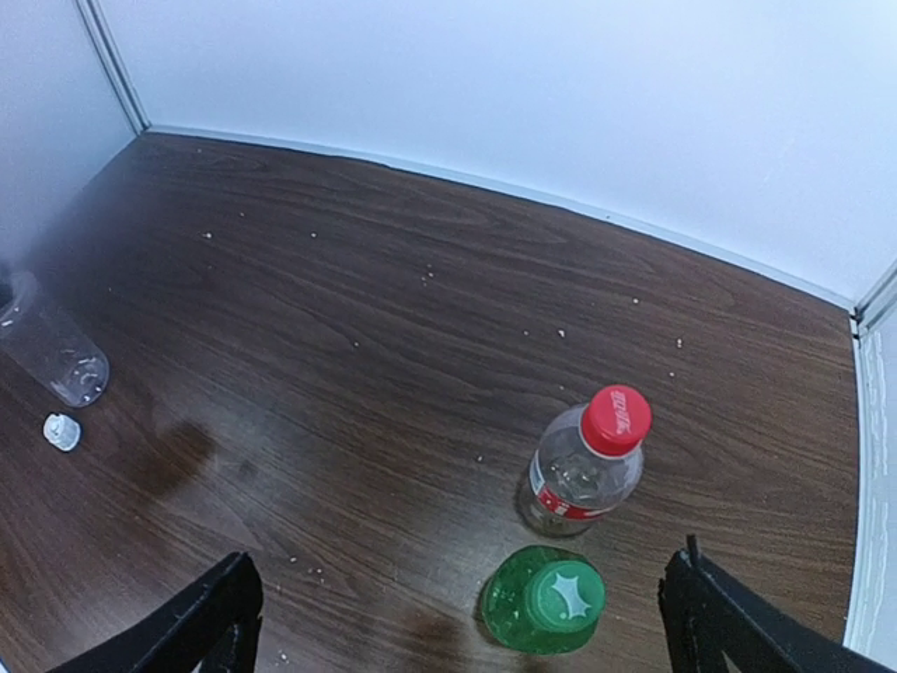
The real width of the red cap seen at (618, 414) is roughly 33 millimetres.
From the look of it, the red cap seen at (618, 414) is 201 millimetres from the camera.
The Euclidean distance from the red-labelled bottle seen at (586, 461) to the green bottle seen at (543, 596) measures 78 millimetres.
